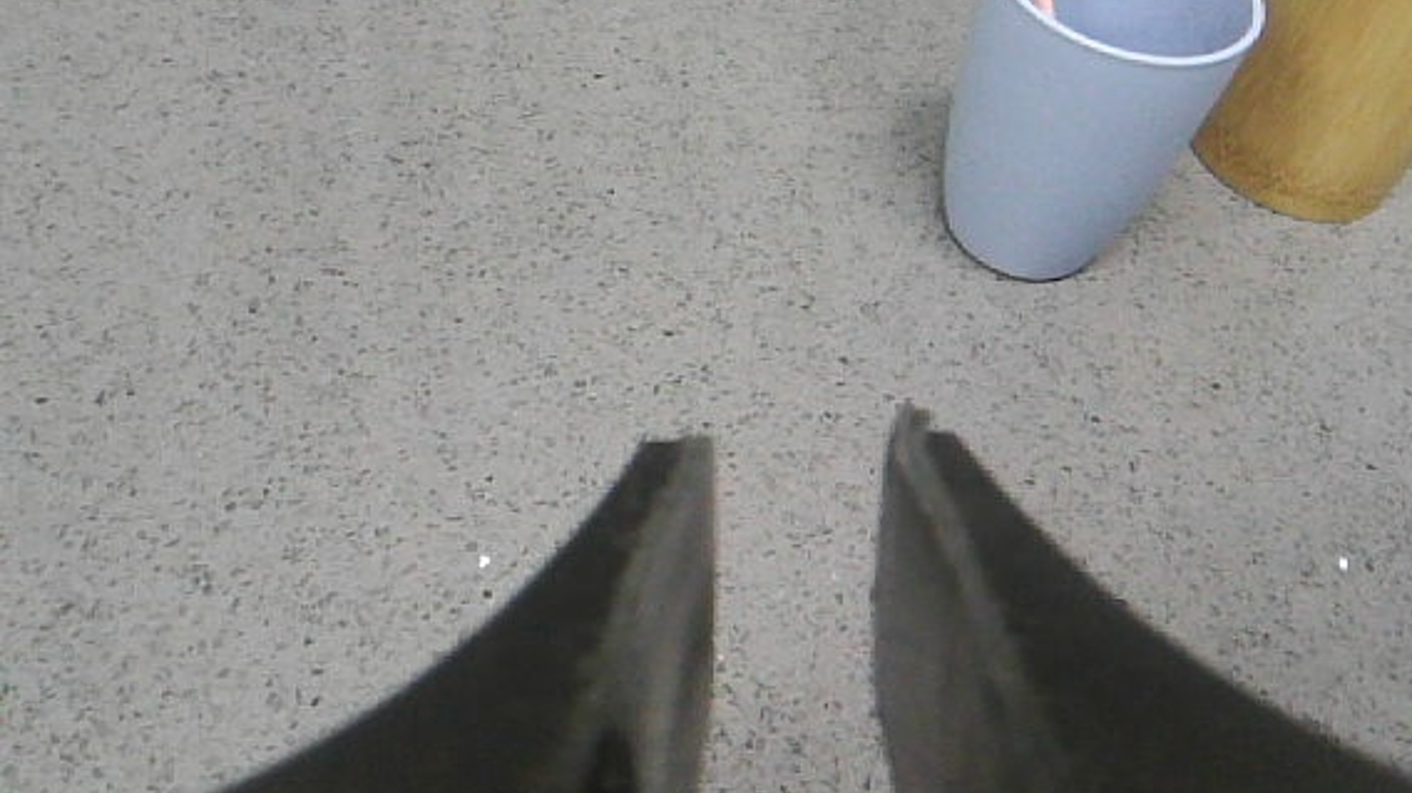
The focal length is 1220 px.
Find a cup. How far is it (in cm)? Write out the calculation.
Pixel: (1080, 105)
Opposite edges: (975, 24), (1179, 152)
Apparent size = sqrt((1179 - 975)**2 + (152 - 24)**2) = 241 px
True size ~ 7.0 cm
Depth = focal length * true size / apparent size = 1220 * 7.0 / 241 = 35.4 cm
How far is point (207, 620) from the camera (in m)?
0.288
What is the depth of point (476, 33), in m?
0.445
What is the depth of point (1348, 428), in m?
0.381
